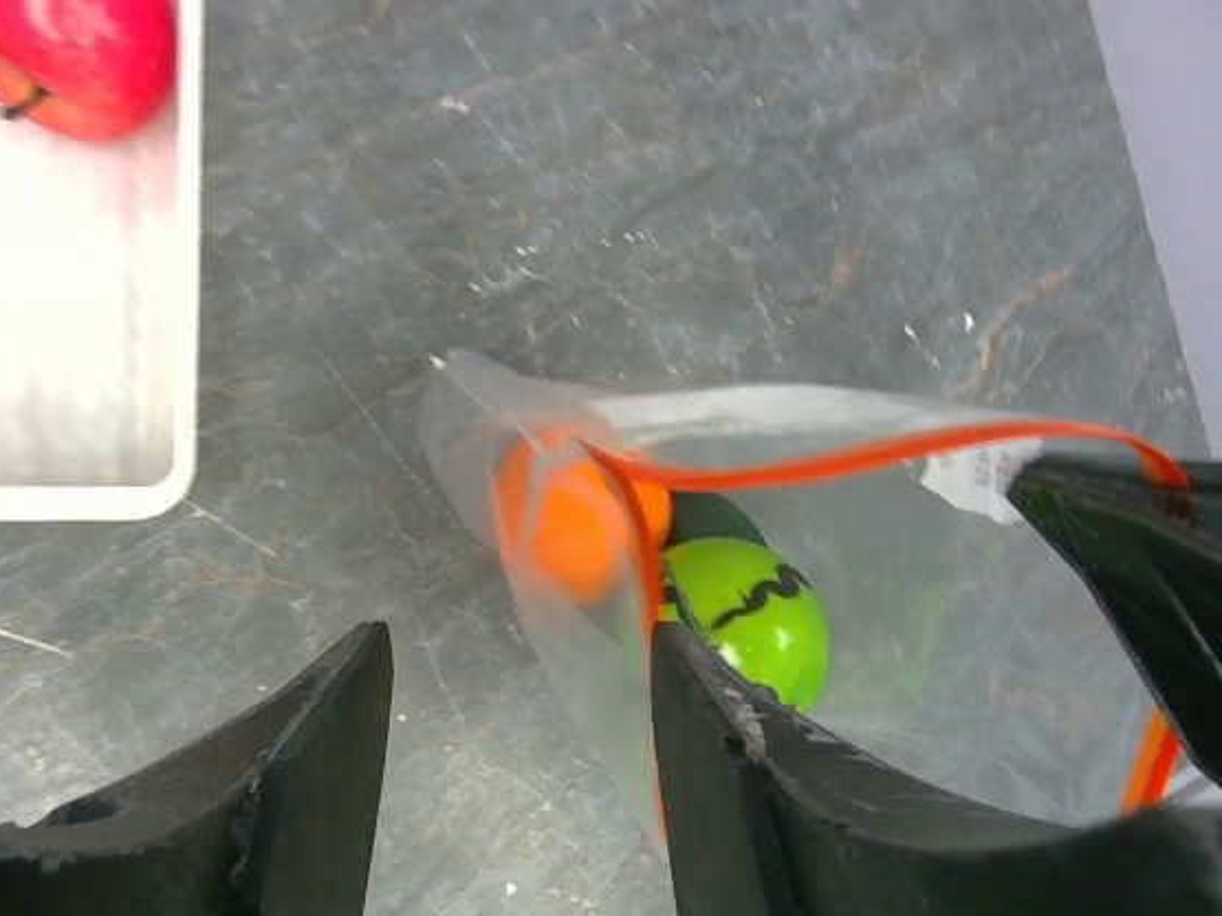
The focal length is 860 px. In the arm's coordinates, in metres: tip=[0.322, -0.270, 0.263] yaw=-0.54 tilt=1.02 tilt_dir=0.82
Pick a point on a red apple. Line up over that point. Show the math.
Red apple: at (84, 67)
Spot straight below the gripper: (340, 629)
Offset right in the picture ≈ -0.102 m
Offset up in the picture ≈ 0.198 m
Picture right, in the arm's axes = (cos(yaw), sin(yaw)) = (cos(-0.54), sin(-0.54)) = (0.858, -0.514)
Picture up, in the arm's axes = (-sin(yaw), cos(yaw)) = (0.514, 0.858)
Move = offset right × picture right + offset up × picture up = -0.102 × (0.858, -0.514) + 0.198 × (0.514, 0.858) = (0.014, 0.222) m
New position = tip + move = (0.322, -0.270) + (0.014, 0.222) = (0.336, -0.048) m
Length of the move = √(0.014² + 0.222²) = 0.222 m
Lined up already (within 0.02 m)? 0.222 ≥ 0.02, so no
